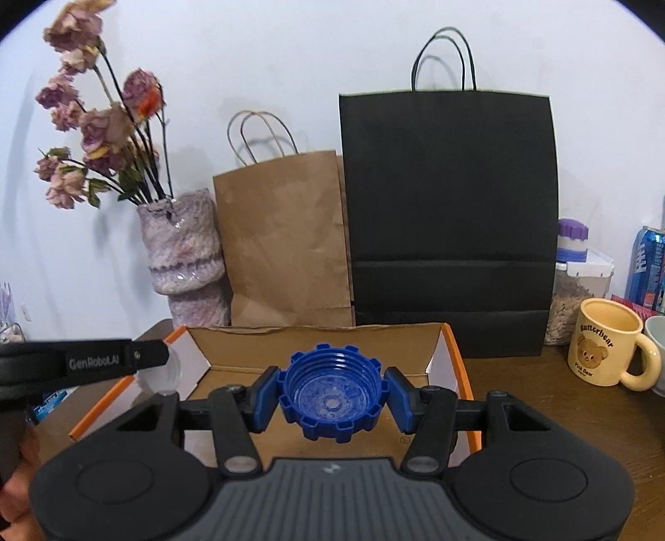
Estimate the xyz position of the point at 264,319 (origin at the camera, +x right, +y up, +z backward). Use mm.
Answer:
(-108, -30, -469)

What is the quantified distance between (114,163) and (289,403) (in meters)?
0.404

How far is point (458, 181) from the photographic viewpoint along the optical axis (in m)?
0.300

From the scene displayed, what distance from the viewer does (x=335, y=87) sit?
14.89 inches

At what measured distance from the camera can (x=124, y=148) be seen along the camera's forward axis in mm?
307

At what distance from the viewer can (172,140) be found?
0.461 metres

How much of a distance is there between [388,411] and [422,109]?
32.0cm

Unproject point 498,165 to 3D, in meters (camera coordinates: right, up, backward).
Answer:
(0.180, 0.147, -0.280)

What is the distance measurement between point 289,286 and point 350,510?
0.405 metres

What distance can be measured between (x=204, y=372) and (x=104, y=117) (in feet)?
1.222

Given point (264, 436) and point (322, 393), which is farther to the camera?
point (264, 436)

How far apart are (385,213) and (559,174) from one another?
0.991 feet

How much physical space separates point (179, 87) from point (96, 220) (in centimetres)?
40.1

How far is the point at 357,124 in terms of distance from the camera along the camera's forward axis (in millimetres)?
305

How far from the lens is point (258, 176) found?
0.410 meters

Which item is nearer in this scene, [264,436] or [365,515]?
[365,515]

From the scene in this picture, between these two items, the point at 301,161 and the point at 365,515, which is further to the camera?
the point at 301,161

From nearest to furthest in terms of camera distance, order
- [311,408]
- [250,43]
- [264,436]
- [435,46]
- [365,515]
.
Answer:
1. [365,515]
2. [311,408]
3. [264,436]
4. [435,46]
5. [250,43]

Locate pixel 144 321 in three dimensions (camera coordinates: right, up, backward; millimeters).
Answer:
(-469, -52, -662)

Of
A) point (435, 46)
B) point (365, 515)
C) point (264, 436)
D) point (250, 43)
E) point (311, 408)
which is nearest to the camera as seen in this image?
point (365, 515)

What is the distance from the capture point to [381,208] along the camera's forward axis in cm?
33.4

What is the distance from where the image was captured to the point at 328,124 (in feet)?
1.329

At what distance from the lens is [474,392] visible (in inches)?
12.11
